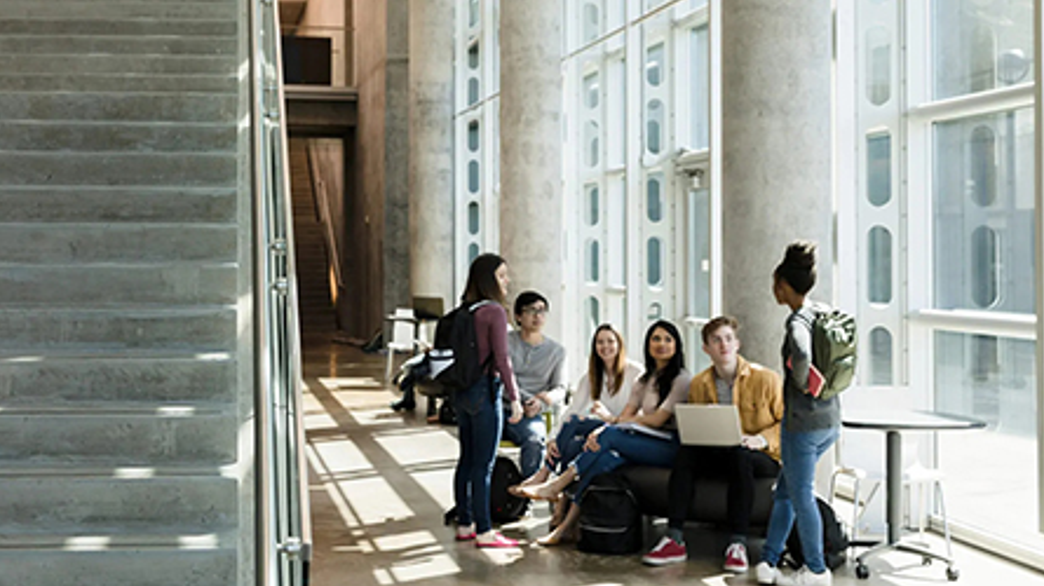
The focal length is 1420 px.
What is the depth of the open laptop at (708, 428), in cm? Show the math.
Opposite edges: (675, 424), (741, 426)
Physical size ≈ 31.8 cm
Size in the image = sqrt((741 - 675)^2 + (426 - 424)^2) = 66 px
Distance = focal length * physical size / size in the image = 1420 * 31.8 / 66 = 684.2 cm
